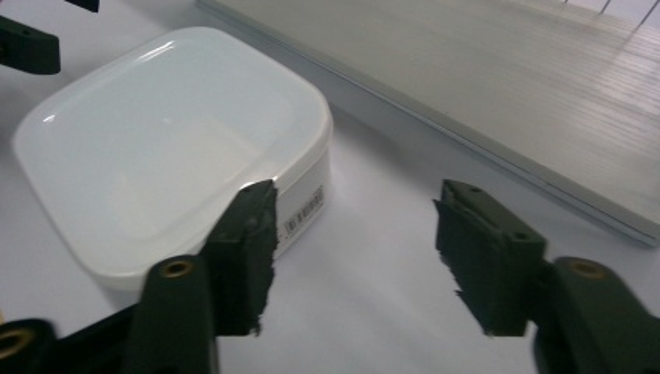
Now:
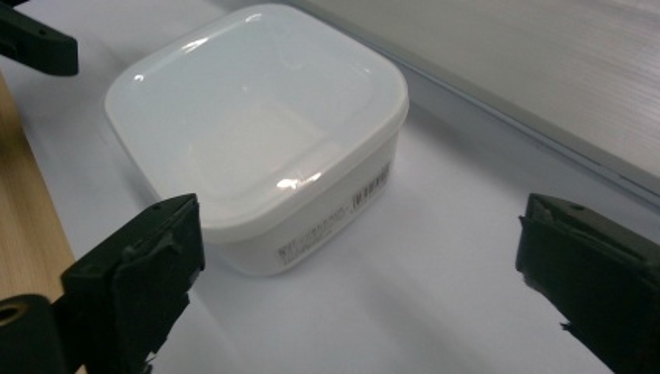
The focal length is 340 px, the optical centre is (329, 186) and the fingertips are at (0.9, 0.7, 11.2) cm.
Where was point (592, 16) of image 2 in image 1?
[520, 25]
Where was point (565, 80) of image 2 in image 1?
[495, 89]
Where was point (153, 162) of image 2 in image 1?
[67, 212]
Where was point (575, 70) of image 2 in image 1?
[504, 80]
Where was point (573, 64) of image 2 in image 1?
[503, 73]
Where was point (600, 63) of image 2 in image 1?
[527, 71]
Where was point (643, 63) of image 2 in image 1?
[566, 71]
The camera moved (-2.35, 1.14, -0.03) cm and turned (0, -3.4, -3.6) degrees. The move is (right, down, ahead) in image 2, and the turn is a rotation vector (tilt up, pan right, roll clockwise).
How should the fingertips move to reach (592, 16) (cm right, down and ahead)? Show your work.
Match in image 1: (520, 25)
Lens distortion: small
Corrected for the turn = (520, 25) rotated by (0, 3.4, 3.6) degrees = (558, 32)
Disparity in x = 558 − 592 = -34 px
Pixels from centre = 558 − 329 = 229 px
Depth = (focal length × move right − pixels from centre × move ahead) / disparity = (340 × (-2.35) − 229 × (-0.03)) / (-34) = (-799 − (-6.87)) / (-34) = -792.13 / (-34) = 23.3 cm
Right of the camera ≈ 18.2 cm
Down from the camera ≈ -11.8 cm
Offset = (right, down, depth) − fingertips = (18.2, -11.8, 23.3) − (0.9, 0.7, 11.2) = (17.3, -12.5, 12.1) cm
Between the fingers? no
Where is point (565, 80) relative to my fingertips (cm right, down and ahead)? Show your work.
Match in image 1: (495, 89)
Lens distortion: small
Corrected for the turn = (495, 89) rotated by (0, 3.4, 3.6) degrees = (527, 97)
Disparity in x = 527 − 565 = -38 px
Pixels from centre = 527 − 329 = 198 px
Depth = (focal length × move right − pixels from centre × move ahead) / disparity = (340 × (-2.35) − 198 × (-0.03)) / (-38) = (-799 − (-5.94)) / (-38) = -793.06 / (-38) = 20.9 cm
Right of the camera ≈ 14.7 cm
Down from the camera ≈ -6.6 cm
Offset = (right, down, depth) − fingertips = (14.7, -6.6, 20.9) − (0.9, 0.7, 11.2) = (13.8, -7.3, 9.7) cm
Between the fingers? no
